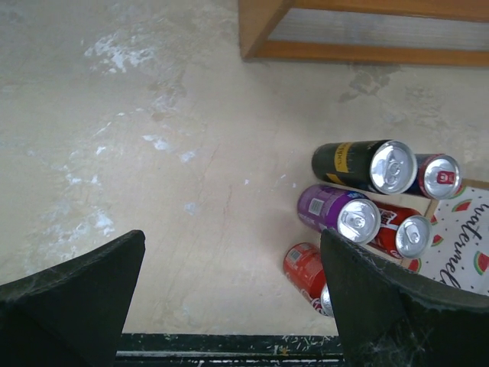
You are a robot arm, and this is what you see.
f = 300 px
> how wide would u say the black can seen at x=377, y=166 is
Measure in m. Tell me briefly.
0.052 m or so.
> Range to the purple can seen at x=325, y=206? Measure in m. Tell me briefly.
Somewhere near 0.351 m.
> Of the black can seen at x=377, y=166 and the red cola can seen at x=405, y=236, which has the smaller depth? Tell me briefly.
Closer: the black can
